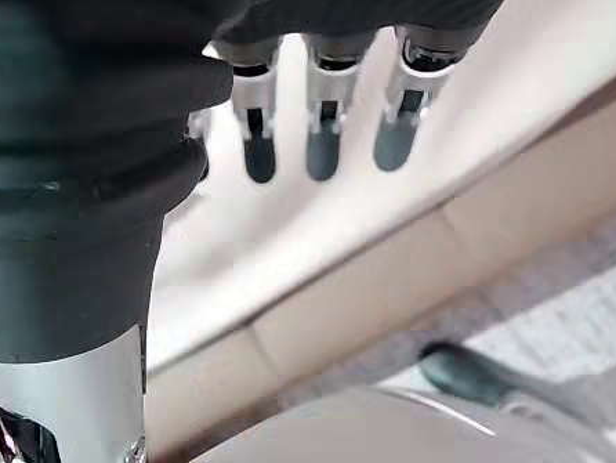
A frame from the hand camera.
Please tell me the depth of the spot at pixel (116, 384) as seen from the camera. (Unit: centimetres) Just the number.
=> 7.0
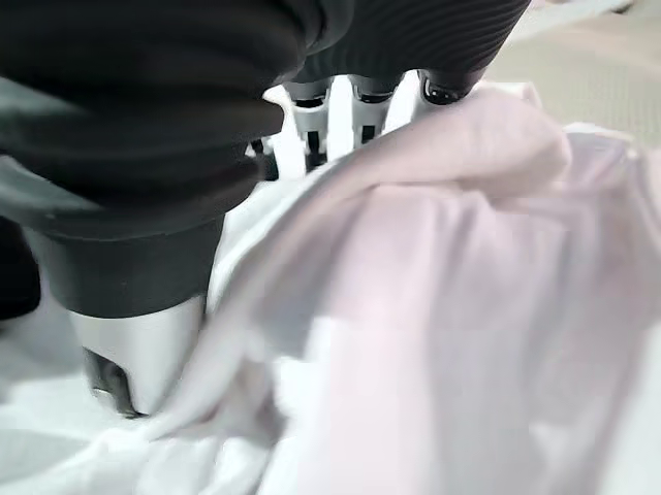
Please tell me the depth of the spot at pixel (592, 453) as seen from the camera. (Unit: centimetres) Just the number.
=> 7.4
